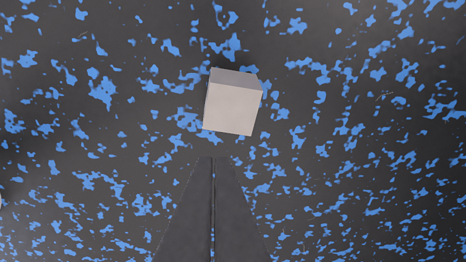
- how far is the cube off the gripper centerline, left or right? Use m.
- right 0.011 metres
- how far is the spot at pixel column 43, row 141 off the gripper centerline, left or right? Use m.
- left 0.141 metres
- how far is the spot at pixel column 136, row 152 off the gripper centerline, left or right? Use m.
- left 0.065 metres
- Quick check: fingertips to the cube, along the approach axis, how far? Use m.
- roughly 0.068 metres
